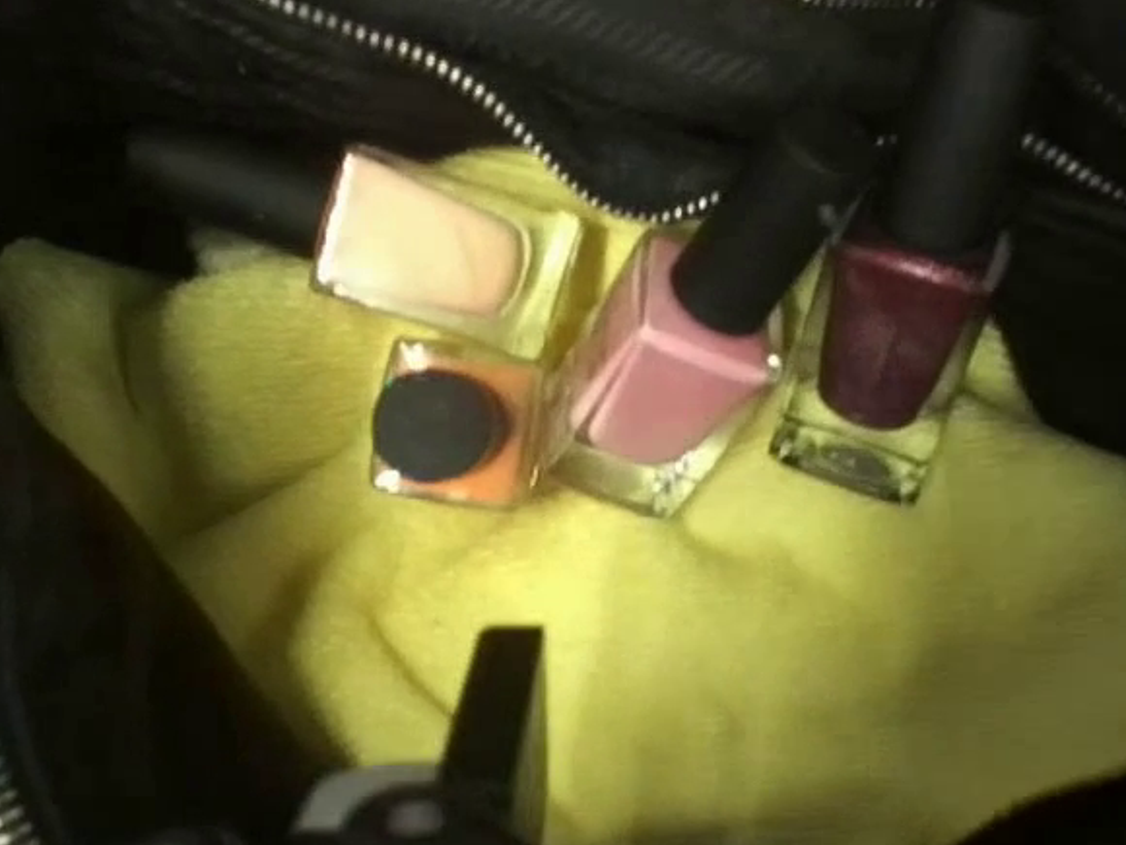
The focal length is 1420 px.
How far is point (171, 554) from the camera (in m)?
0.278
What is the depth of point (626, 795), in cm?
25.9
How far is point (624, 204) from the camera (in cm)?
23.6
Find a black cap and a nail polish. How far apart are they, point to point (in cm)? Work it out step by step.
Black cap: pixel (785, 201), depth ≈ 21.7 cm
Nail polish: pixel (674, 366), depth ≈ 23.4 cm
Gap in the image plane ≈ 2.9 cm
Depth gap = 23.4 - 21.7 = 1.7 cm
Straight-line distance = √(gap in the image plane² + depth gap²) = √(2.9² + 1.7²) = 3.4 cm
